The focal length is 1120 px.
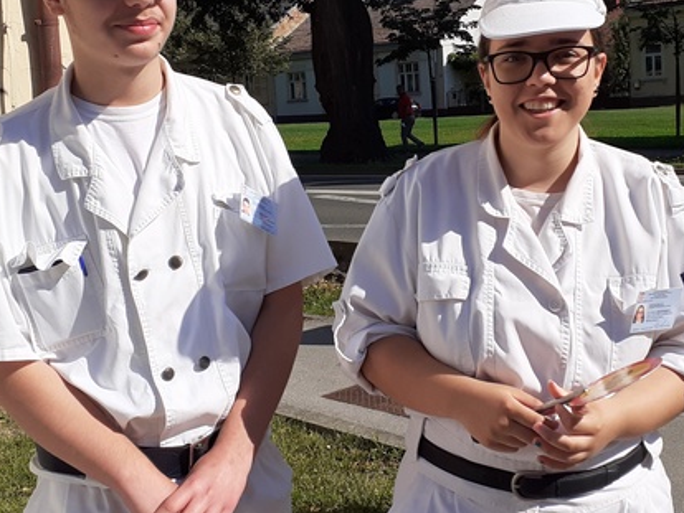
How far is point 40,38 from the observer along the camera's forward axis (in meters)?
6.94

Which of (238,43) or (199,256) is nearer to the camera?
(199,256)

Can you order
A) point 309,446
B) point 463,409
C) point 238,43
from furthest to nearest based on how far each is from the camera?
point 238,43 > point 309,446 > point 463,409

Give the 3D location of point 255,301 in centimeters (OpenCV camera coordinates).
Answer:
(-18, 9, 238)

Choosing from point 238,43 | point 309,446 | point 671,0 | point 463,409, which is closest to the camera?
point 463,409

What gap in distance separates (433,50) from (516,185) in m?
27.7

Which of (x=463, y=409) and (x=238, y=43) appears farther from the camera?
(x=238, y=43)

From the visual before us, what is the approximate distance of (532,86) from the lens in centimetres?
215

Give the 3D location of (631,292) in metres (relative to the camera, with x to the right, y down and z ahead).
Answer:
(0.56, 0.07, 2.14)

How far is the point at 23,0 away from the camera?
6.93 metres

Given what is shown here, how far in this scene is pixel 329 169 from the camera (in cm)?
2633

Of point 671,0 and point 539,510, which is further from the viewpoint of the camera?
point 671,0

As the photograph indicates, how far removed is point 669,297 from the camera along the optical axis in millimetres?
2127

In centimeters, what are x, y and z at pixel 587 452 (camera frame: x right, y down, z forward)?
(45, 36, 203)

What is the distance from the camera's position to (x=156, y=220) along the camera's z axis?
2.22m

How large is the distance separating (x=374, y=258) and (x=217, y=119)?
1.52 ft

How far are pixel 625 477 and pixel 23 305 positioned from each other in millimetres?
1213

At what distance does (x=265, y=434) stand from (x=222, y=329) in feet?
0.85

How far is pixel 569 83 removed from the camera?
7.10 feet

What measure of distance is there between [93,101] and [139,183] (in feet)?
0.67

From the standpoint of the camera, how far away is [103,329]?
220 cm

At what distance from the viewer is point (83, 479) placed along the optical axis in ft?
7.22

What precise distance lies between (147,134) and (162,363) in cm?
47
